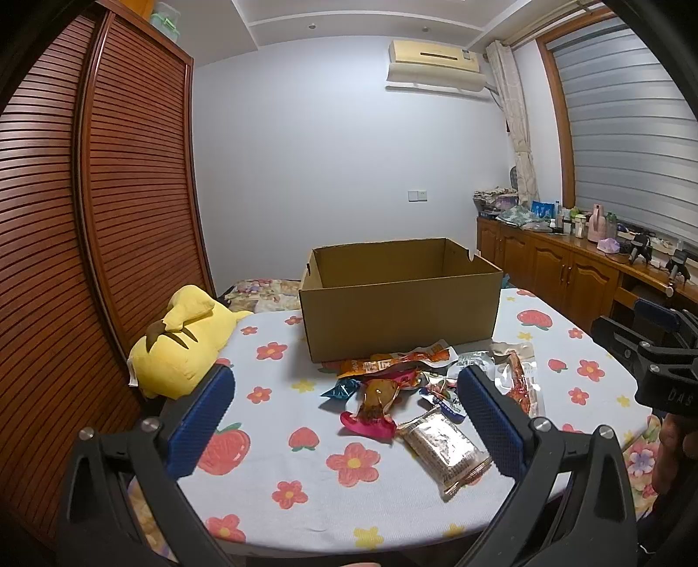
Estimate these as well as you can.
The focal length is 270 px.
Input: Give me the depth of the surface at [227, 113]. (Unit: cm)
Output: Approximately 175.4 cm.
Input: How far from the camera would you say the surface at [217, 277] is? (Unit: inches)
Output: About 89.8 in from the camera.
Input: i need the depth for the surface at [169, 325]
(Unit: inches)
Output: The depth is 22.8 in.
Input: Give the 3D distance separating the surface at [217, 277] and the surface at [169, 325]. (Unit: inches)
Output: Approximately 73.5 in.
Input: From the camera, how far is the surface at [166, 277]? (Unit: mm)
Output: Its depth is about 894 mm.
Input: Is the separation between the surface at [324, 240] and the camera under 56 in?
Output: no
